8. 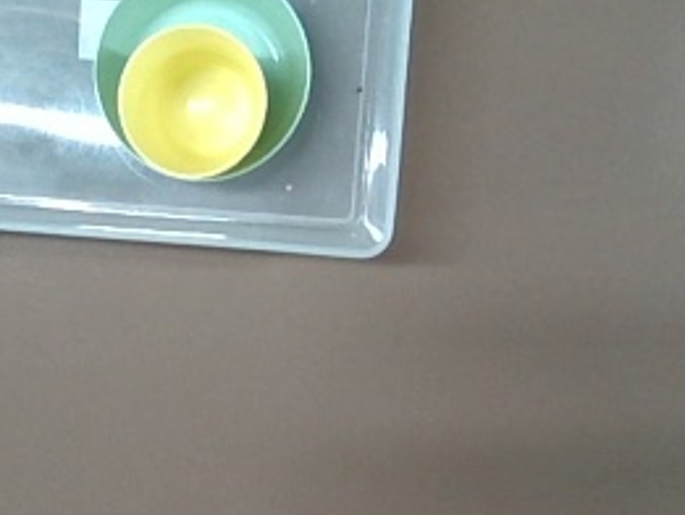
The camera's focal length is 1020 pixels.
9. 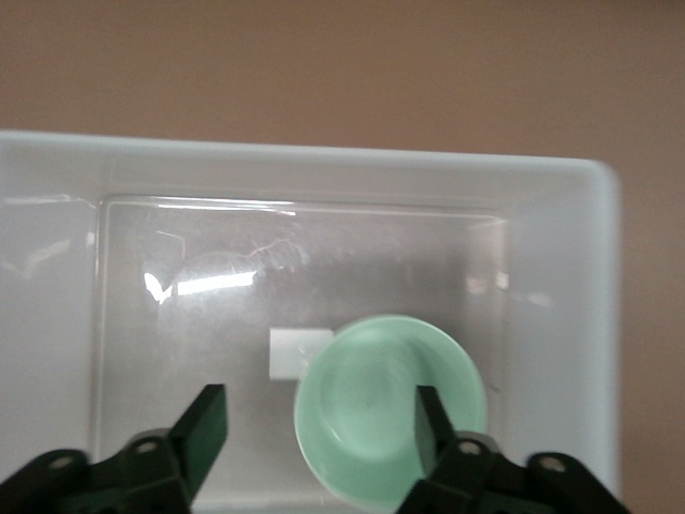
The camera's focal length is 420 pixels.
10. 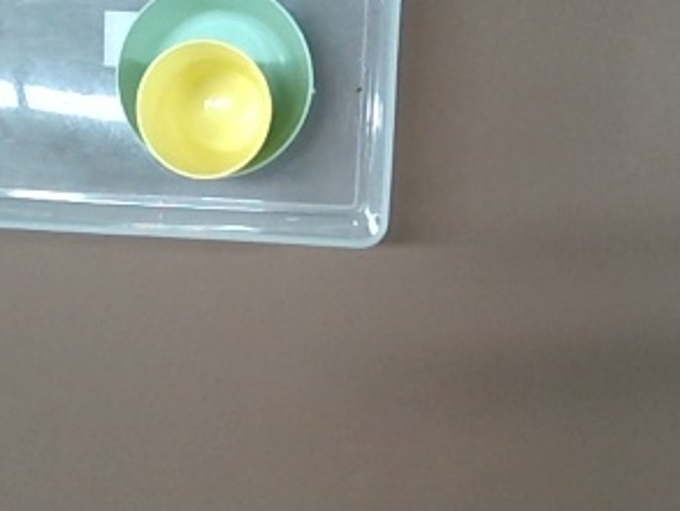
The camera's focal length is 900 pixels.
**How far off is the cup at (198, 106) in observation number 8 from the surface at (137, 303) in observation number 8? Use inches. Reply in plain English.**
Around 5.4 in, point to point.

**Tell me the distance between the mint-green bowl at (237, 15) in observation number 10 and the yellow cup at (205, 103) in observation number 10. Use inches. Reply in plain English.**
About 3.4 in apart.

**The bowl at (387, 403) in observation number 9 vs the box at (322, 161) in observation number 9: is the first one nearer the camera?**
no

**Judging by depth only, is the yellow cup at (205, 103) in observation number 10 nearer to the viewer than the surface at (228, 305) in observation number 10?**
yes

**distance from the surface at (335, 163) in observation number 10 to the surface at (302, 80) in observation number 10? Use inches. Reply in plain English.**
2.5 in or so.

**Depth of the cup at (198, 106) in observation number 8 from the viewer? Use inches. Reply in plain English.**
Close to 21.6 in.

